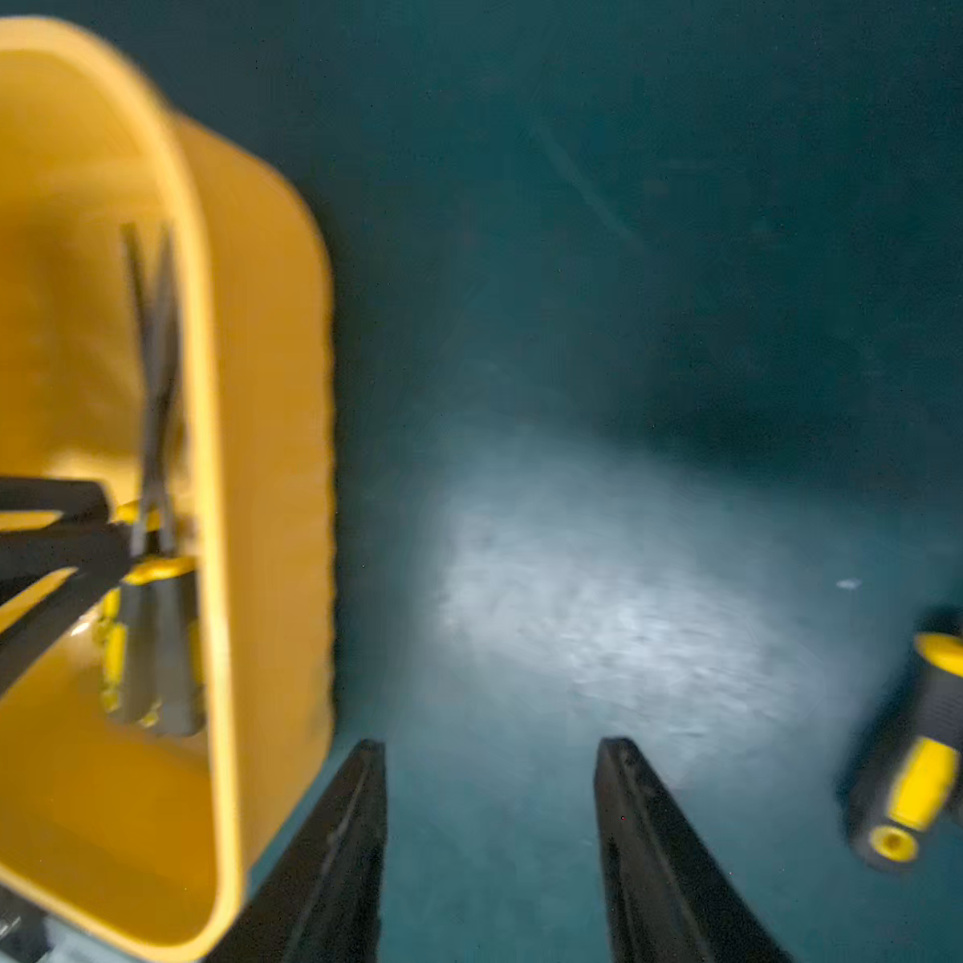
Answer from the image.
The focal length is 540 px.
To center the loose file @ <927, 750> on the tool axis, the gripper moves 11.9cm right and 3.3cm down.
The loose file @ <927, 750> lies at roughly 13.9cm from the camera.
